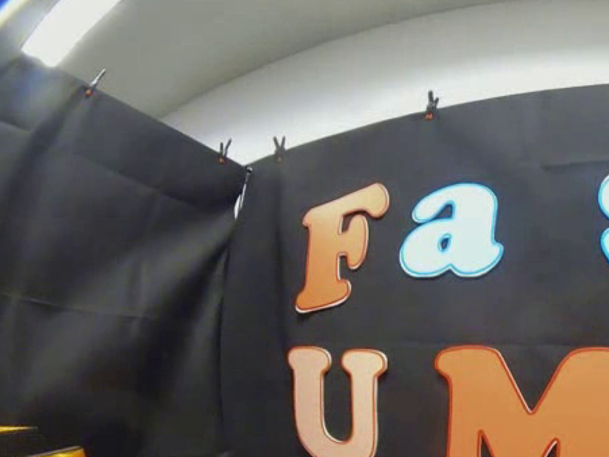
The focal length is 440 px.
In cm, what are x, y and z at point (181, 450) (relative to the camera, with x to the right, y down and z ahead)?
(-46.8, 71.7, 119.6)

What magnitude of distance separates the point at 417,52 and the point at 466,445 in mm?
1933

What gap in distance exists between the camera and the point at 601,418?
0.473 meters

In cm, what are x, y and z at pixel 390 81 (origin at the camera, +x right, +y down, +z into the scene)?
(32.9, -78.5, 193.8)

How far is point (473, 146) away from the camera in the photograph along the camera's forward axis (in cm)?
91.9

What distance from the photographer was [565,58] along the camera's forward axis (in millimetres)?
1457

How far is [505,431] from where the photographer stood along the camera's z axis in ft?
1.893

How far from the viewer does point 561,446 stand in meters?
0.500

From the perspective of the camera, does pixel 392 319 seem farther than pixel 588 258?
Yes

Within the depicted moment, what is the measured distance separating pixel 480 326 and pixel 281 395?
0.570 metres

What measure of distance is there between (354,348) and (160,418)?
743 millimetres

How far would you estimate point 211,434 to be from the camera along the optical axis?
126.9 centimetres

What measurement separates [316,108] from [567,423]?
1.952m

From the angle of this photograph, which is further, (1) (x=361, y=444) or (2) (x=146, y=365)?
(2) (x=146, y=365)

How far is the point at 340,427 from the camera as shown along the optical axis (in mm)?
841

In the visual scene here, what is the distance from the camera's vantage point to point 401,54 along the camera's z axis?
1985mm

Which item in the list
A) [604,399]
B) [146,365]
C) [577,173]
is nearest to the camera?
[604,399]

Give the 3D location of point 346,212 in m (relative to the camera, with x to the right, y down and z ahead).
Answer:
(0.102, -0.041, 1.072)

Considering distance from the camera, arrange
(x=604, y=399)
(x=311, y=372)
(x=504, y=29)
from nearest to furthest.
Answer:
(x=604, y=399) → (x=311, y=372) → (x=504, y=29)

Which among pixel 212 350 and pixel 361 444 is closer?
pixel 361 444

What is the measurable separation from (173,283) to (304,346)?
56.2 centimetres

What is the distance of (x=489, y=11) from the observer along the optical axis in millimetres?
1819

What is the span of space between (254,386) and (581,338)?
0.859m
